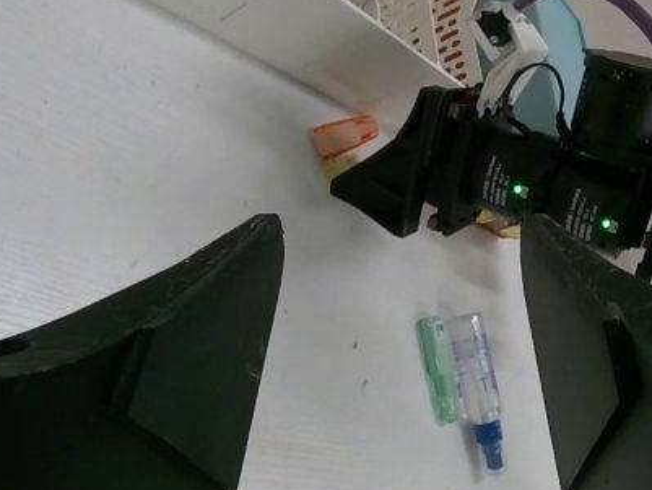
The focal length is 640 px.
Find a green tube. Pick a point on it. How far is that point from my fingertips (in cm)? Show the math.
Where the fingertips would meet: pixel (397, 226), depth ≈ 14.9 cm
Green tube: pixel (434, 339), depth ≈ 52.6 cm
Forward = object depth − fingertip depth = 52.6 − 14.9 = 37.7 cm
Right of the fingertips ≈ 1.6 cm
Down from the fingertips ≈ 13.4 cm
Total distance = √(forward² + right² + down²) = √(37.7² + 1.6² + 13.4²) = 40.0 cm
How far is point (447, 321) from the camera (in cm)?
56.7
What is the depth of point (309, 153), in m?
0.479
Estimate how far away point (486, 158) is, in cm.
41.1
